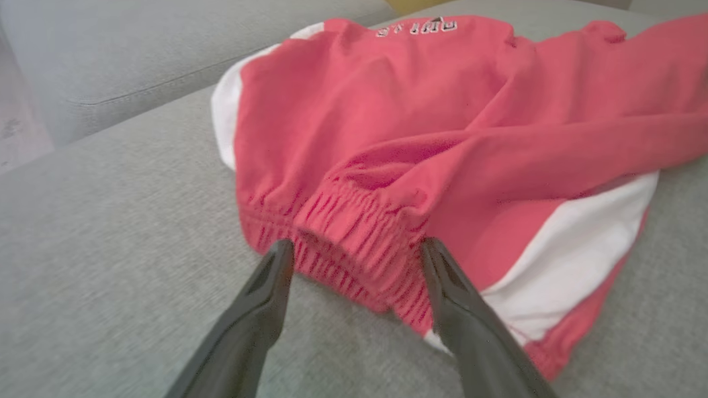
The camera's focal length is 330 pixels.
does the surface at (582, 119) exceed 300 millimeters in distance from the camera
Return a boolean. False
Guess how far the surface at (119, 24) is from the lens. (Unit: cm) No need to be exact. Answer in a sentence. From the viewpoint of this photo, the surface at (119, 24) is 46 centimeters away.
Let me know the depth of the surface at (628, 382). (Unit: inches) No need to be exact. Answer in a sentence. Looking through the camera, the surface at (628, 382) is about 4 inches away.
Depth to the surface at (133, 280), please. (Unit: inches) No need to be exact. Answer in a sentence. The depth of the surface at (133, 280) is 5 inches.
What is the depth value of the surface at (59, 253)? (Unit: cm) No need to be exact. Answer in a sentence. From the viewpoint of this photo, the surface at (59, 253) is 13 centimeters away.
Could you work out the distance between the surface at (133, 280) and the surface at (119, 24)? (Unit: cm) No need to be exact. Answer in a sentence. The vector from the surface at (133, 280) to the surface at (119, 24) has a length of 49 centimeters.
